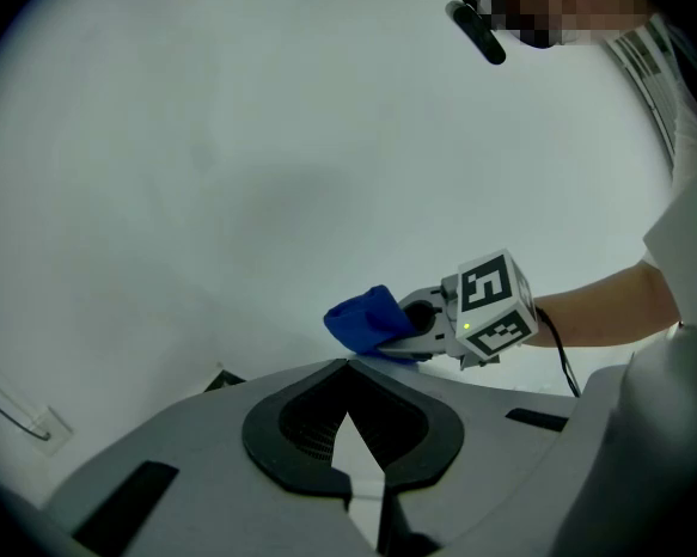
Tell me how far it is between the point at column 301, row 244 and the folded blue cloth at column 362, row 319. Report lengths in cm. Leave out the unit.
Answer:
30.8
The folded blue cloth at column 362, row 319 or the point at column 228, row 135: which one is nearer the camera?
Answer:
folded blue cloth at column 362, row 319
In this picture, how far from the camera is the point at column 209, row 335 (cm)? Leave out the unit.
Answer:
54.2
Determine whether the point at column 374, row 152 or the point at column 454, row 267 is closer to the camera.
Answer:
point at column 374, row 152
